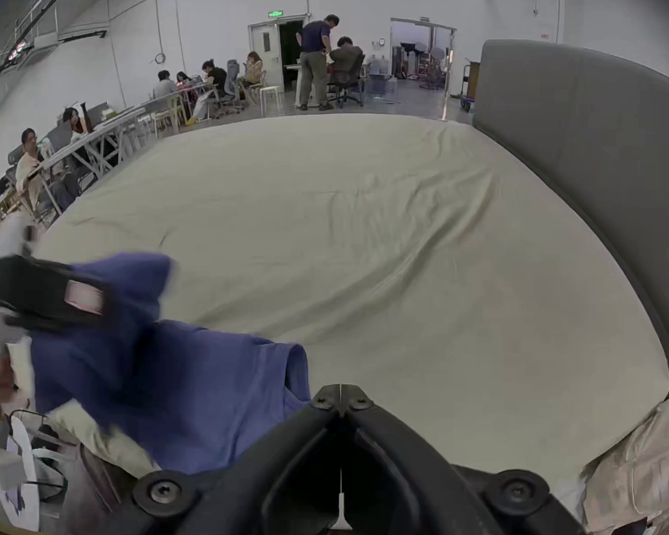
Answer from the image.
(1) Ranking the spot at (330, 190) and the spot at (223, 140) by distance from the camera, which comes out farther?
Solution: spot at (223, 140)
(2) How far off is the spot at (223, 122) from whoever took this picture? Answer in cm. Just the number.
Solution: 357.7
(3) Which one is closer up, the spot at (156, 215) or the spot at (498, 376)?
Solution: spot at (498, 376)
